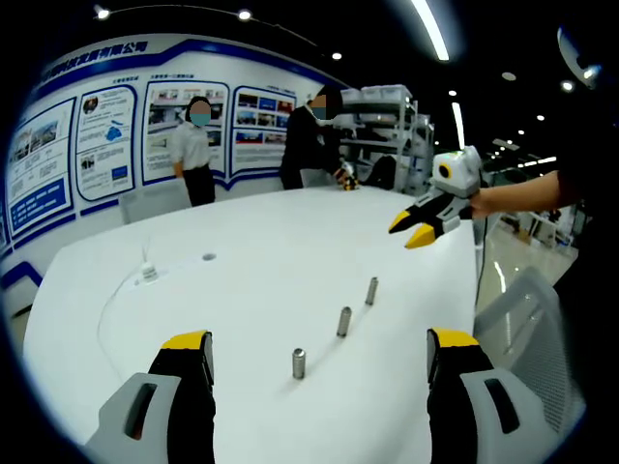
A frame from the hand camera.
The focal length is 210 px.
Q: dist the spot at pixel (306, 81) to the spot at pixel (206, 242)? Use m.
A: Roughly 2.952 m.
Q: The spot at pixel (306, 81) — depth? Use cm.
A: It's roughly 239.2 cm from the lens.
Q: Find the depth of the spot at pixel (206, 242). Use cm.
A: About 56.5 cm from the camera.
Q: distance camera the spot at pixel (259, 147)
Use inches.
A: Approximately 91.3 in.
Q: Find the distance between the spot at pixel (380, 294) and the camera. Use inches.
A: Close to 15.7 in.
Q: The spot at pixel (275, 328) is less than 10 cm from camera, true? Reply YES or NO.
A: NO.
